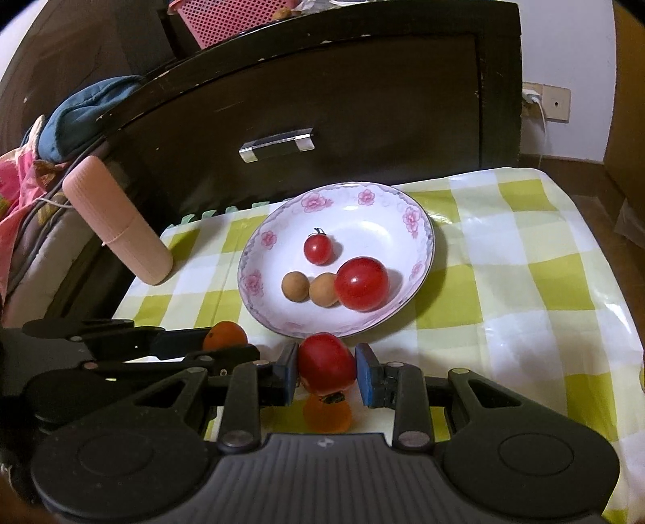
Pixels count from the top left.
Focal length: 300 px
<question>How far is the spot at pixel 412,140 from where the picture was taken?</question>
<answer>11.5 inches</answer>
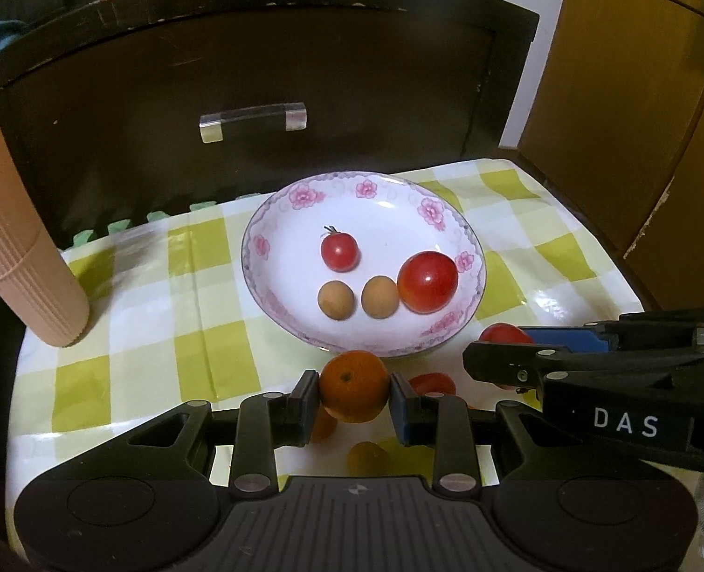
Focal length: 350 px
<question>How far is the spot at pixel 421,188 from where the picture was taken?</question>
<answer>12.0 inches</answer>
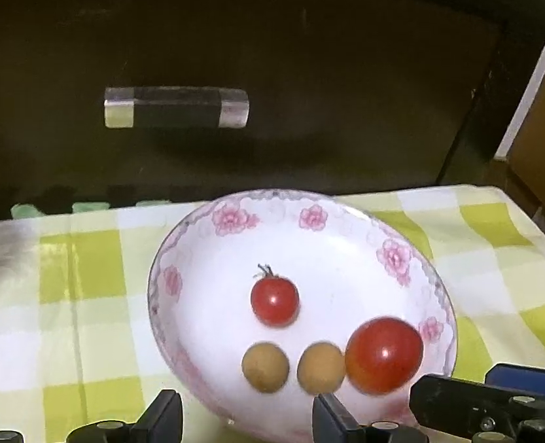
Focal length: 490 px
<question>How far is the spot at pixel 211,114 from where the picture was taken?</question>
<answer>12.1 inches</answer>
